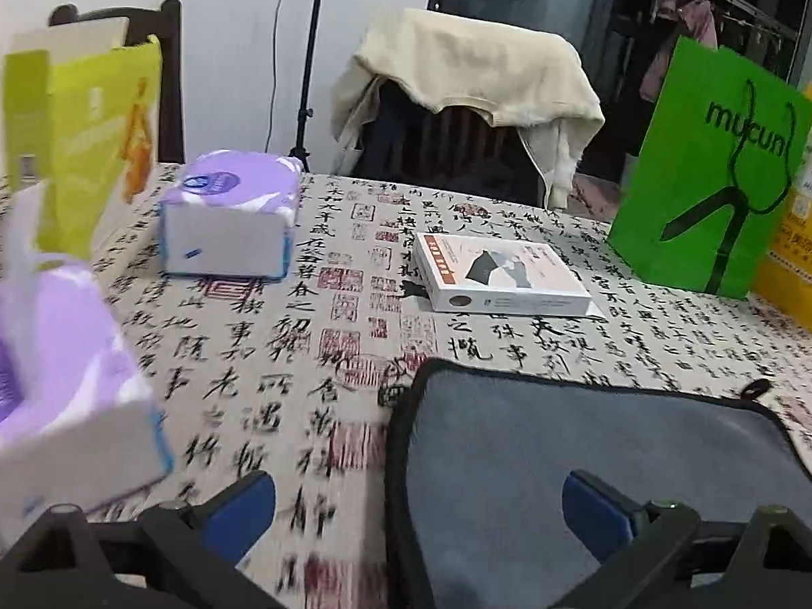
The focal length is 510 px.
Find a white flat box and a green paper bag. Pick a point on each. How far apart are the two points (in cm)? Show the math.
White flat box: pixel (500, 271), depth ≈ 39.9 cm
Green paper bag: pixel (713, 166), depth ≈ 43.0 cm
Gap across the image ≈ 26.9 cm
Depth gap = 43.0 − 39.9 = 3.1 cm
Total distance = √(gap across the image² + depth gap²) = √(26.9² + 3.1²) = 27.1 cm
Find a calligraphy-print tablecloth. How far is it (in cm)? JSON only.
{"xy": [315, 335], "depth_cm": 32.6}
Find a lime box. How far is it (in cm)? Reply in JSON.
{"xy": [85, 133], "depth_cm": 29.3}
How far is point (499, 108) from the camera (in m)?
1.174
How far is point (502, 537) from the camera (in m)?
0.209
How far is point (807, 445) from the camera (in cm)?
32.1
